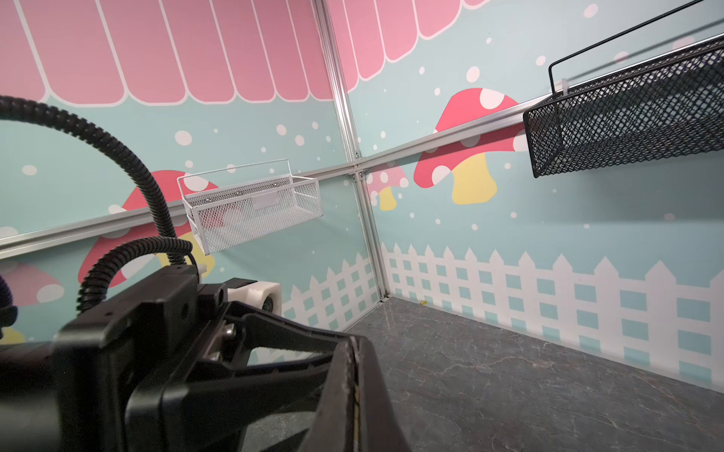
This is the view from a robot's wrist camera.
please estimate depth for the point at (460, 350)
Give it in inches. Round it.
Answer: Close to 21 inches.
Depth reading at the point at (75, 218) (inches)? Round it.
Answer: Roughly 18 inches.
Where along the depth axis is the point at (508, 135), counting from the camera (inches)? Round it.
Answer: Close to 20 inches.
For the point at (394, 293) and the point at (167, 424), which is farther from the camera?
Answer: I'd go with the point at (394, 293).
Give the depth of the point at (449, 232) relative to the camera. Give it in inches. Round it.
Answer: 26 inches from the camera.
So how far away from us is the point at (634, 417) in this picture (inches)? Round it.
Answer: Somewhere near 14 inches.
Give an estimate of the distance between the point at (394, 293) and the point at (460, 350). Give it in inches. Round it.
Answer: My estimate is 14 inches.
